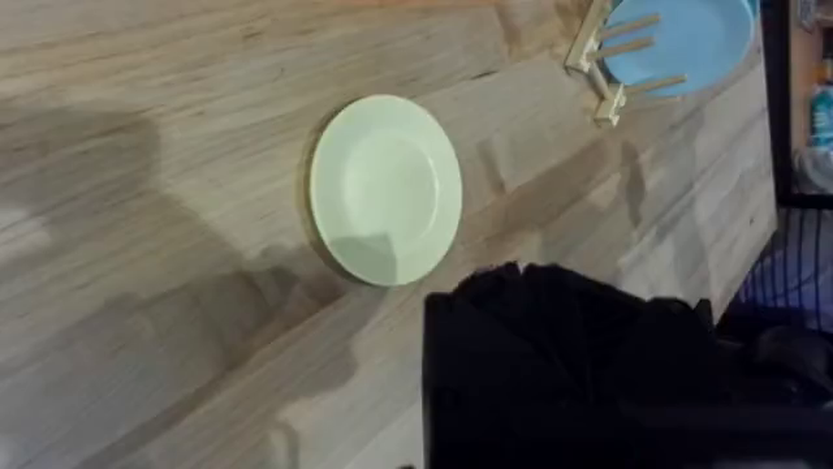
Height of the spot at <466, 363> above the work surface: 15.9 cm.
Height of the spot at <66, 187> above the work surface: 0.0 cm.
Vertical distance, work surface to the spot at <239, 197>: 0.0 cm.
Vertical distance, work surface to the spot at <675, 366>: 19.1 cm.
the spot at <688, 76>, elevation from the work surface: 6.9 cm.
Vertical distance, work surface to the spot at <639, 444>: 19.8 cm.
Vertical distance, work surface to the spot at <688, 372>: 19.3 cm.
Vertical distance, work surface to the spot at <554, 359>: 17.2 cm.
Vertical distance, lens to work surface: 23.4 cm.
